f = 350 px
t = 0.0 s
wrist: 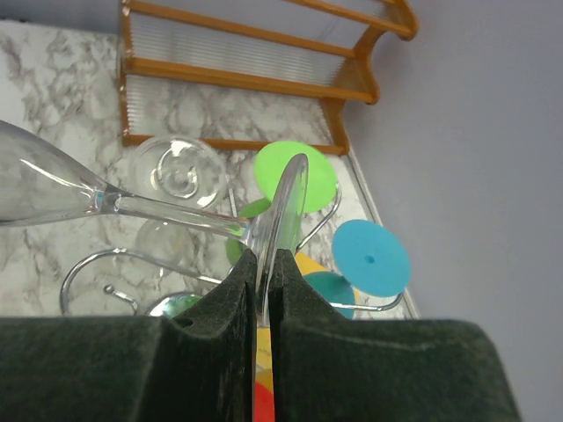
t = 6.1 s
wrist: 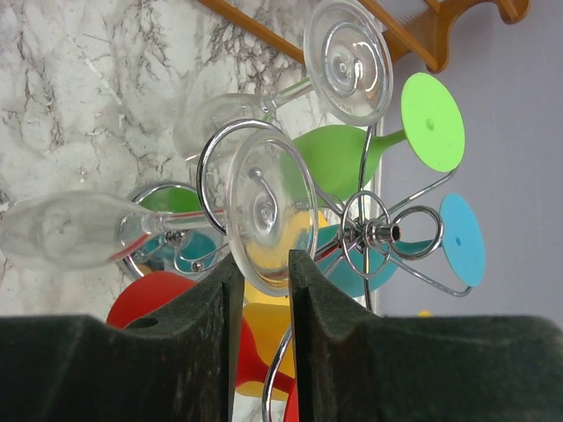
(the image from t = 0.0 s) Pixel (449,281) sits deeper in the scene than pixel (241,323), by 60 cm.
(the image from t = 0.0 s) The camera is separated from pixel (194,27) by 65 cm.
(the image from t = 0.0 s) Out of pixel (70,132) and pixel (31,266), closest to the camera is pixel (31,266).
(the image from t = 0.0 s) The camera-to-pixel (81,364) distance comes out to 3 cm.
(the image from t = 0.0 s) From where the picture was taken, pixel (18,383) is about 3 cm away.
